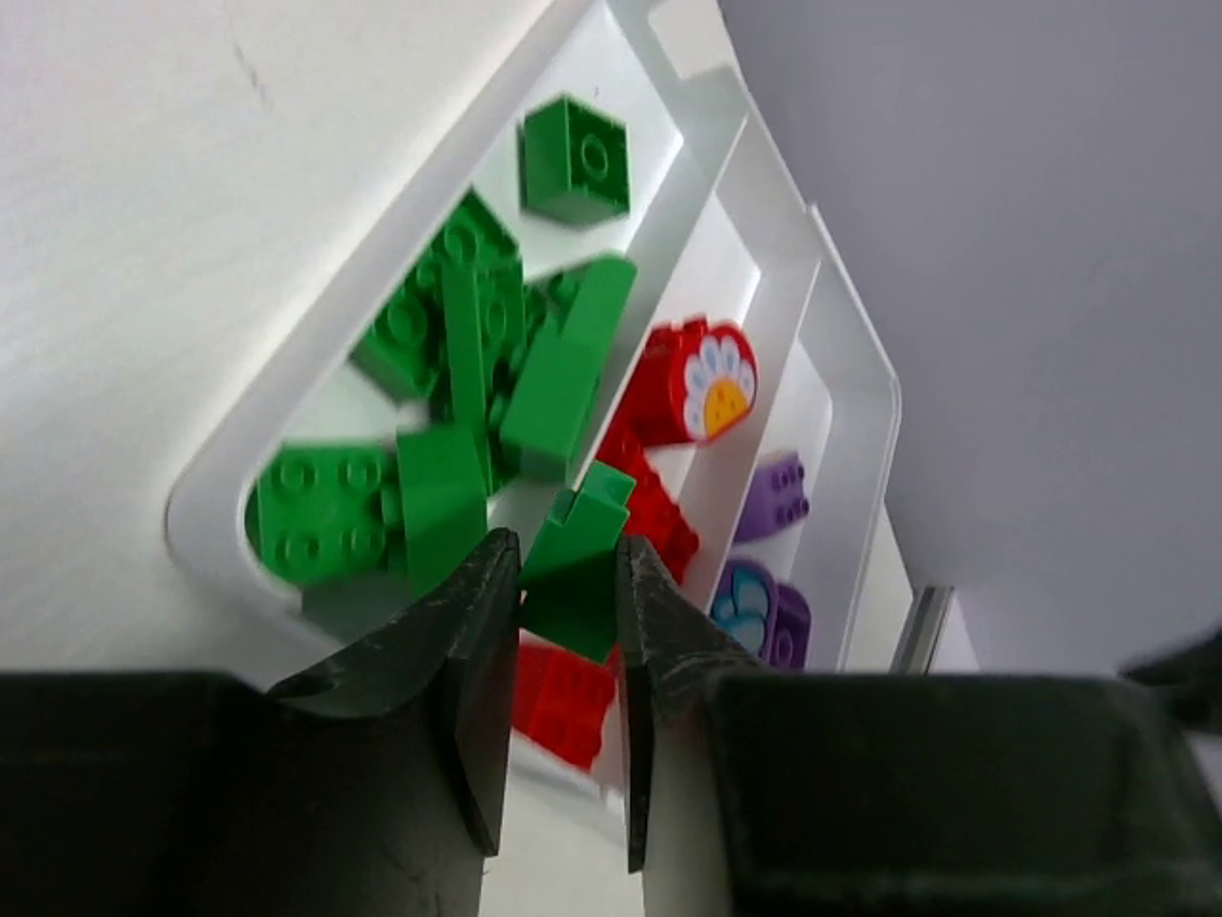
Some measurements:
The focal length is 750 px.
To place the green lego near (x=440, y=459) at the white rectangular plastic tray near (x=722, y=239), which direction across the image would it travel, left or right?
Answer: right
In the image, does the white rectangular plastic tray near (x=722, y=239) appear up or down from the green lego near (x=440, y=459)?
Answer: up
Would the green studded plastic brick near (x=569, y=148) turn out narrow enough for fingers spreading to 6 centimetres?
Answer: yes
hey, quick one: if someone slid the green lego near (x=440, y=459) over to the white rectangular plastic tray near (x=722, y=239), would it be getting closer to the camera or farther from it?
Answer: farther
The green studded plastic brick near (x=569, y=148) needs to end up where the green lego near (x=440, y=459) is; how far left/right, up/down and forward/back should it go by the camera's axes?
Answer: left by 2.9 centimetres, then down by 10.3 centimetres, then back by 6.3 centimetres
